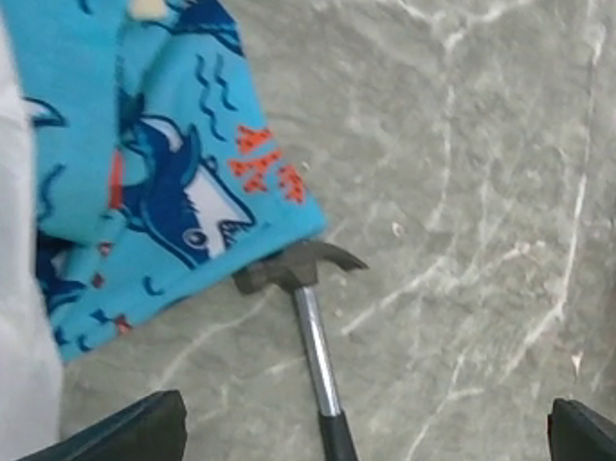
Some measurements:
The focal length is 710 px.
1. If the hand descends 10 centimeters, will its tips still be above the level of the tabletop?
yes
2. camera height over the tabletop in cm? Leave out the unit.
29.7
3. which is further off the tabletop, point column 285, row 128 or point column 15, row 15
point column 15, row 15
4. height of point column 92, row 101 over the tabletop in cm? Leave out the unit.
4.6
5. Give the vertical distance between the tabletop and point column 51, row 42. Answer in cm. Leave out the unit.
4.1
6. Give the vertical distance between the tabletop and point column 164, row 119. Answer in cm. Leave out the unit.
1.7
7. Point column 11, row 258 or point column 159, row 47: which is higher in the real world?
point column 11, row 258
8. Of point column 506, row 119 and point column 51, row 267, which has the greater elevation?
point column 51, row 267
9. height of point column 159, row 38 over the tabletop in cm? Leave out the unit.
1.8
